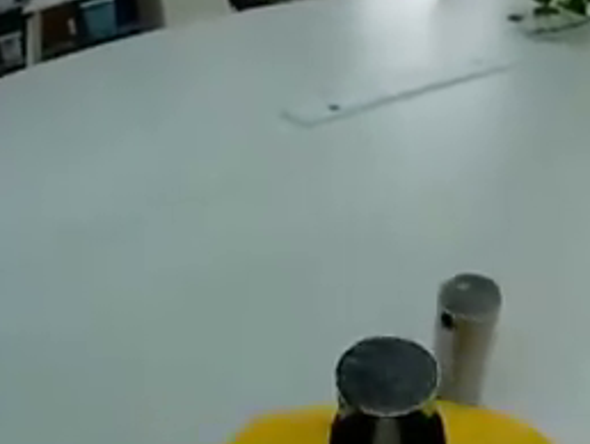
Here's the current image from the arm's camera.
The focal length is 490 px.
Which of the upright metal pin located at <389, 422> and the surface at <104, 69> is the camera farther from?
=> surface at <104, 69>
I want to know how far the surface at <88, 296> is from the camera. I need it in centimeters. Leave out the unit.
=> 26.1
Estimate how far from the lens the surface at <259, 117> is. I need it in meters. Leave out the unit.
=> 0.444
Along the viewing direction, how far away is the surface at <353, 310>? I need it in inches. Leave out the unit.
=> 9.2
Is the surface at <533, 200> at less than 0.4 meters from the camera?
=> Yes.
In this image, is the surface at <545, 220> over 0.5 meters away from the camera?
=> No.
